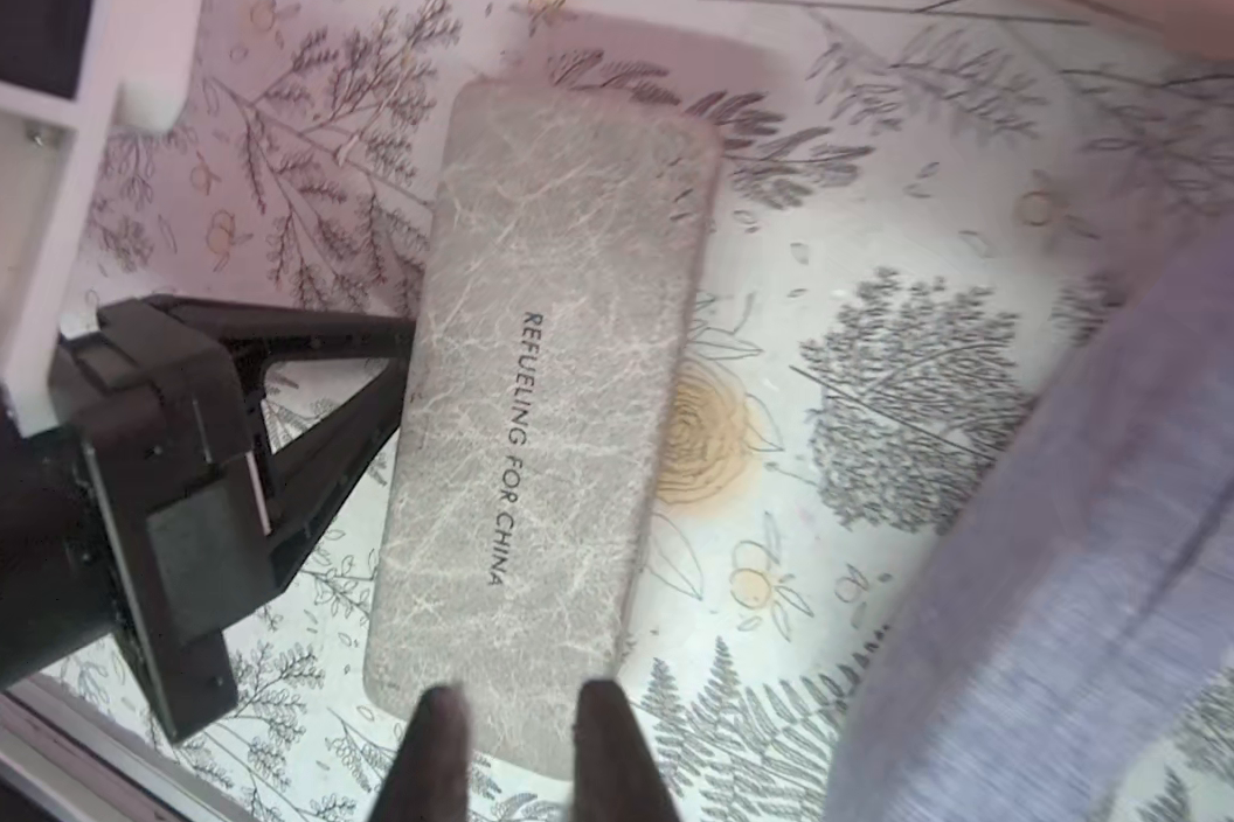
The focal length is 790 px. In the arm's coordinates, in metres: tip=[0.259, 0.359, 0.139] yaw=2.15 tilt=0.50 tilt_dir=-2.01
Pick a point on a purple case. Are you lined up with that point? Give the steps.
Purple case: at (1142, 547)
Going straight down, the gripper lands at: (634, 506)
Gap right in the image ~ 0.101 m
Gap up in the image ~ 0.003 m
Image right, in the arm's axes = (cos(yaw), sin(yaw)) = (cos(2.15), sin(2.15)) = (-0.547, 0.837)
Image up, in the arm's axes = (-sin(yaw), cos(yaw)) = (-0.837, -0.547)
Move = gap right * image right + gap up * image up = 0.101 * (-0.547, 0.837) + 0.003 * (-0.837, -0.547) = (-0.058, 0.083) m
Target = tip + move = (0.259, 0.359) + (-0.058, 0.083) = (0.201, 0.442) m
Distance to move = sqrt((-0.058)**2 + 0.083**2) = 0.101 m
Lined up (within 0.02 m)? 0.101 >= 0.02, so no
